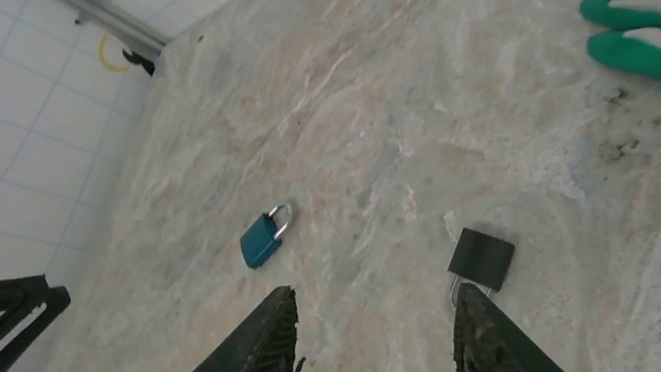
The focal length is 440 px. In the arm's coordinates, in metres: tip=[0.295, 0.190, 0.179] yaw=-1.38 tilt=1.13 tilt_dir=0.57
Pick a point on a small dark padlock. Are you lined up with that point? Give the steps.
Small dark padlock: at (479, 261)
Where the gripper would land, going straight down: (596, 363)
Error right in the image ≈ -0.046 m
Error up in the image ≈ 0.055 m
Image right, in the arm's axes = (cos(yaw), sin(yaw)) = (cos(-1.38), sin(-1.38)) = (0.190, -0.982)
Image up, in the arm's axes = (-sin(yaw), cos(yaw)) = (0.982, 0.190)
Move = error right · image right + error up · image up = -0.046 · (0.190, -0.982) + 0.055 · (0.982, 0.190) = (0.045, 0.056) m
Target = tip + move = (0.295, 0.190) + (0.045, 0.056) = (0.340, 0.246) m
Distance to move = √(0.045² + 0.056²) = 0.072 m
Lined up (within 0.02 m)? 0.072 ≥ 0.02, so no
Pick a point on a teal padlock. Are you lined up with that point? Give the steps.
Teal padlock: at (263, 238)
Where the gripper would land, going straight down: (596, 363)
Error right in the image ≈ -0.240 m
Error up in the image ≈ 0.111 m
Image right, in the arm's axes = (cos(yaw), sin(yaw)) = (cos(-1.38), sin(-1.38)) = (0.190, -0.982)
Image up, in the arm's axes = (-sin(yaw), cos(yaw)) = (0.982, 0.190)
Move = error right · image right + error up · image up = -0.240 · (0.190, -0.982) + 0.111 · (0.982, 0.190) = (0.063, 0.257) m
Target = tip + move = (0.295, 0.190) + (0.063, 0.257) = (0.358, 0.447) m
Distance to move = √(0.063² + 0.257²) = 0.265 m
Lined up (within 0.02 m)? 0.265 ≥ 0.02, so no
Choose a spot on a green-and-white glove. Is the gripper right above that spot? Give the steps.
Green-and-white glove: at (655, 24)
Where the gripper would land, going straight down: (596, 363)
Error right in the image ≈ 0.076 m
Error up in the image ≈ 0.158 m
Image right, in the arm's axes = (cos(yaw), sin(yaw)) = (cos(-1.38), sin(-1.38)) = (0.190, -0.982)
Image up, in the arm's axes = (-sin(yaw), cos(yaw)) = (0.982, 0.190)
Move = error right · image right + error up · image up = 0.076 · (0.190, -0.982) + 0.158 · (0.982, 0.190) = (0.170, -0.045) m
Target = tip + move = (0.295, 0.190) + (0.170, -0.045) = (0.465, 0.145) m
Distance to move = √(0.170² + (-0.045)²) = 0.176 m
Lined up (within 0.02 m)? 0.176 ≥ 0.02, so no
